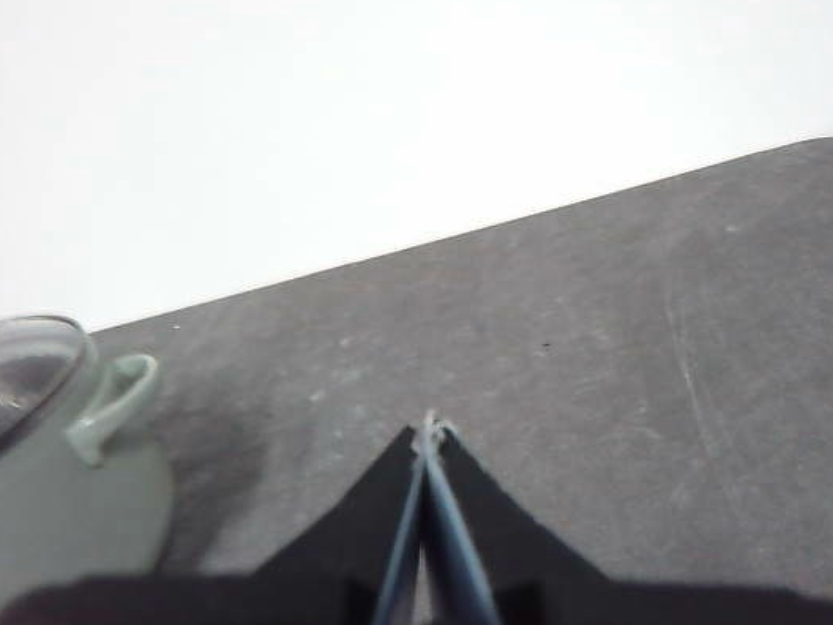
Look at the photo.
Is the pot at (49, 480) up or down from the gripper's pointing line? Move down.
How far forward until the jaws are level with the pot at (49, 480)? Looks like 190 mm.
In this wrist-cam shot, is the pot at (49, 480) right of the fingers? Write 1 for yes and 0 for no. 0
